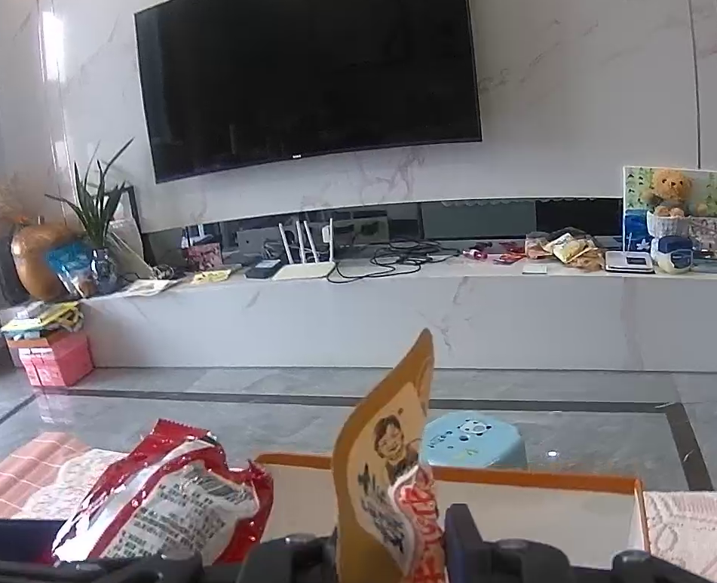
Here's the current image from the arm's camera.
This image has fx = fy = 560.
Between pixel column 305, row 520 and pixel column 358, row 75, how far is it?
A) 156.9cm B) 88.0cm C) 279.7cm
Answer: A
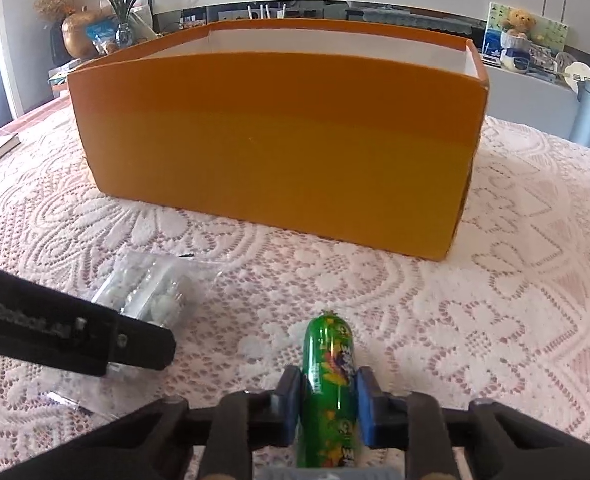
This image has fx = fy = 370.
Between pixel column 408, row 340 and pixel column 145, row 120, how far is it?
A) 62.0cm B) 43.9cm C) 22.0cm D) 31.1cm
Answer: C
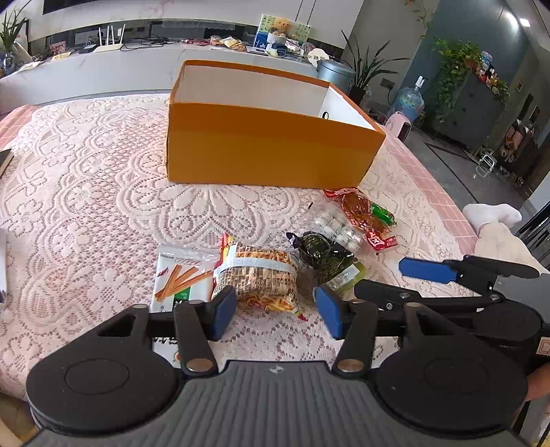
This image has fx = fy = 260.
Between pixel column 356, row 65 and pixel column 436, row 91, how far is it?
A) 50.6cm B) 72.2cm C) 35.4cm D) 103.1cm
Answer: D
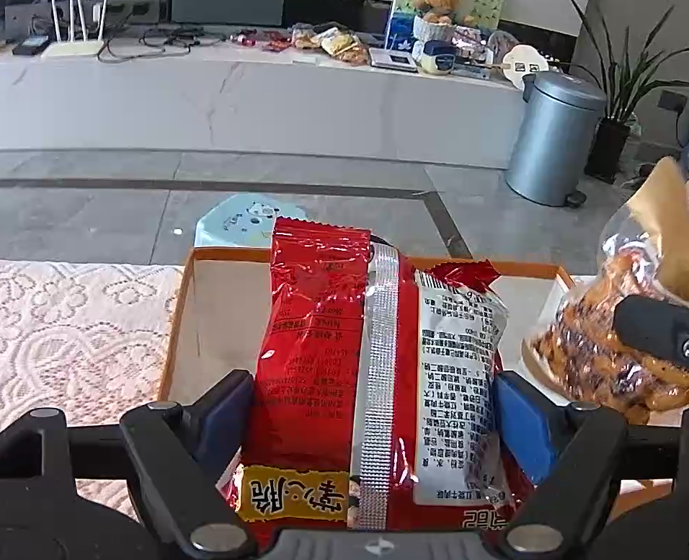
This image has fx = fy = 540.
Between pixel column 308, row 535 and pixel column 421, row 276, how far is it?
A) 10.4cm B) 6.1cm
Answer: A
